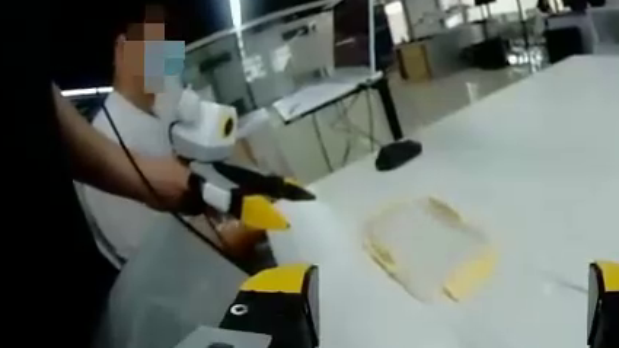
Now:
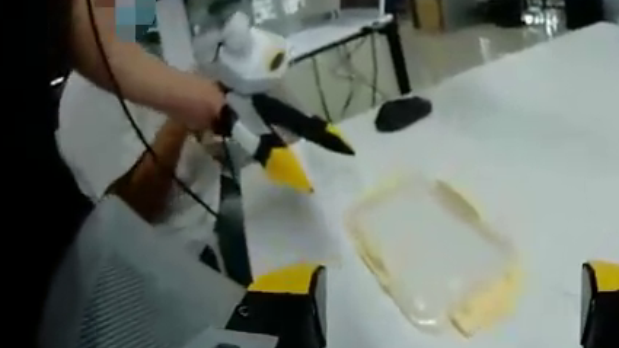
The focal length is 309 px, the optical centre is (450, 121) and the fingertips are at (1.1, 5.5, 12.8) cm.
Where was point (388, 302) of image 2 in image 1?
[397, 288]
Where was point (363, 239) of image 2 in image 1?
[373, 246]
